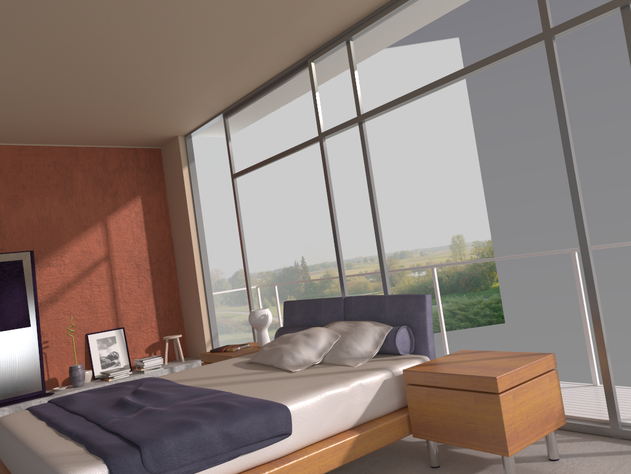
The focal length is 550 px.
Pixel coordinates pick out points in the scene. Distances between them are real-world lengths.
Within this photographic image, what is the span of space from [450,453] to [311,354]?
1.07m

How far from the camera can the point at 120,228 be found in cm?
705

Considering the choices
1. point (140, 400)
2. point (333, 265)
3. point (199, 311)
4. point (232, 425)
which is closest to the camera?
point (232, 425)

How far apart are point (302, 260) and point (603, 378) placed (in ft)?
68.4

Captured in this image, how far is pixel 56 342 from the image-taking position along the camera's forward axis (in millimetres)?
6412

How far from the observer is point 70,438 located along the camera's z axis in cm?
267

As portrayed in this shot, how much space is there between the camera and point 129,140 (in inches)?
274

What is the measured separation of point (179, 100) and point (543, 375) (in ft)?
14.6

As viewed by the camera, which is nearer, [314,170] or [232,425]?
[232,425]

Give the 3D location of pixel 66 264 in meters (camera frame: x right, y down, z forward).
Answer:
(-3.01, 0.33, 6.59)

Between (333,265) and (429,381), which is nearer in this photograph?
(429,381)

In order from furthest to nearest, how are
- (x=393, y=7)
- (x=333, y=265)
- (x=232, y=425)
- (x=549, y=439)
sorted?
(x=333, y=265)
(x=393, y=7)
(x=549, y=439)
(x=232, y=425)

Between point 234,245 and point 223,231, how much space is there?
0.82 m

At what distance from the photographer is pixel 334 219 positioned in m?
4.94

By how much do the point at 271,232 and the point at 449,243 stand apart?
25.5ft

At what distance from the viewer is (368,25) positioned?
441 cm

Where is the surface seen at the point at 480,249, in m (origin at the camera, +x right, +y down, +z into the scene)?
(7.17, 0.55, 23.70)

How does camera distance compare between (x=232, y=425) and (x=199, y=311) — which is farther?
(x=199, y=311)

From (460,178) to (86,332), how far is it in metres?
19.9

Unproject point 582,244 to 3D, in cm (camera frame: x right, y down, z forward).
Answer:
(157, 5, 320)

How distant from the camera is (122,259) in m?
7.01

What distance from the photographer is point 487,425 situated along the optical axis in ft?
8.96

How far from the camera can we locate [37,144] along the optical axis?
657cm
